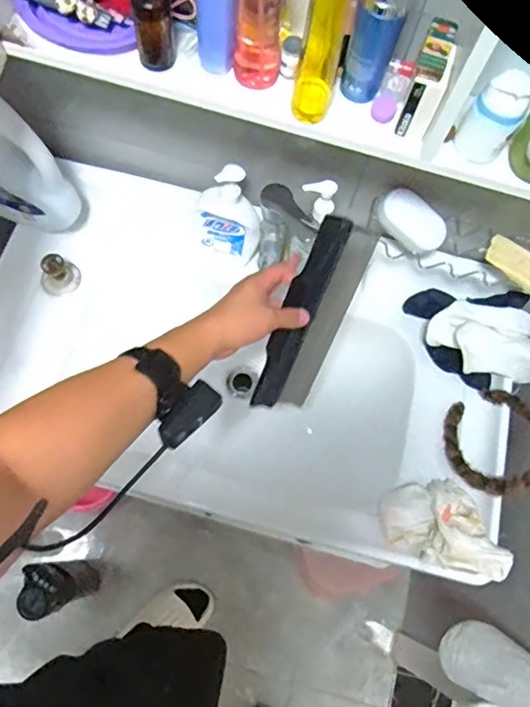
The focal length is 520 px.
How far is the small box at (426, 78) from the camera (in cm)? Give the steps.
Opposite edges: (448, 20), (411, 140)
Physical span ≈ 12.0 cm
Span in pixels = √((448 − 411)² + (140 − 20)²) = 126 px
Distance from the camera = focal length × physical span / span in pixels = 520 × 12.0 / 126 = 49.5 cm
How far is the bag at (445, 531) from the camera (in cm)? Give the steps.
Opposite edges: (379, 502), (513, 558)
Physical span ≈ 19.6 cm
Span in pixels = √((513 − 379)² + (558 − 502)²) = 145 px
Distance from the camera = focal length × physical span / span in pixels = 520 × 19.6 / 145 = 70.3 cm
